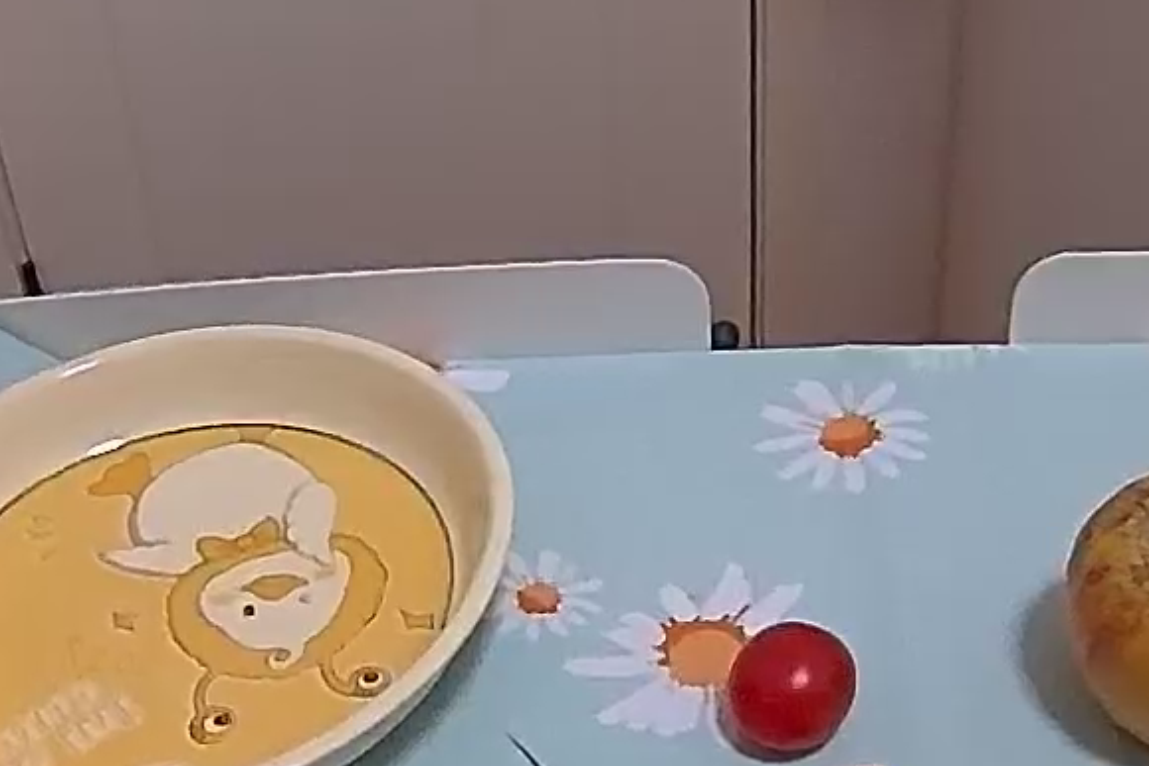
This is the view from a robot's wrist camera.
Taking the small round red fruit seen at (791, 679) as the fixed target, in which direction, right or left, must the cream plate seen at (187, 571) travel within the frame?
right
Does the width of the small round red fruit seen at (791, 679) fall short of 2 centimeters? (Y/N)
N
